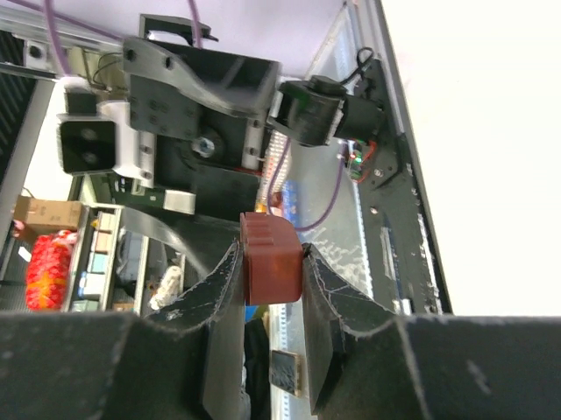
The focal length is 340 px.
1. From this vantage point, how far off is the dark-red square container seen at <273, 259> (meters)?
0.125 m.
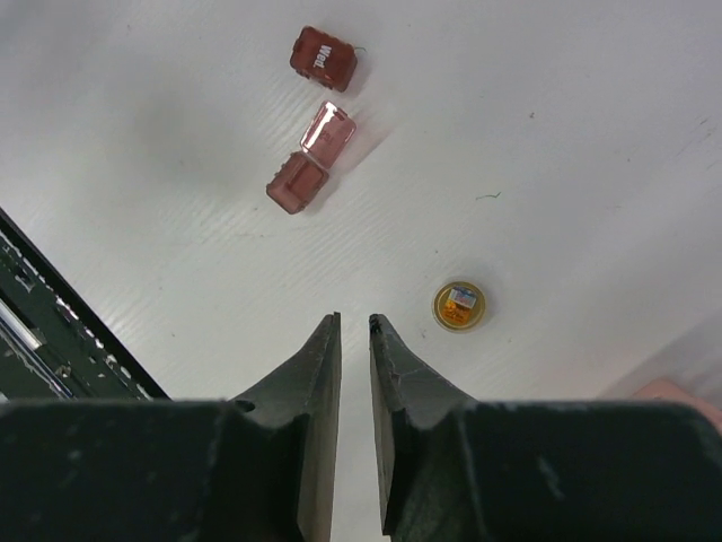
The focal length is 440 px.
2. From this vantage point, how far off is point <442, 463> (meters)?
0.047 m.
